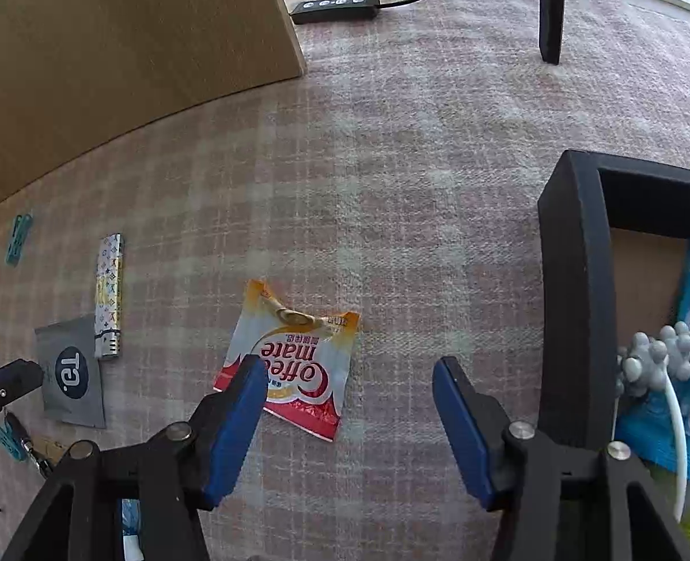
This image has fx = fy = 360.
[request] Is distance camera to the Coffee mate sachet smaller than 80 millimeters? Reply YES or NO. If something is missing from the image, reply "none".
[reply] NO
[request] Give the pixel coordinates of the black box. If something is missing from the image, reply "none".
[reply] (573, 289)
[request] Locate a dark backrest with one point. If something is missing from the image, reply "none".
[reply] none
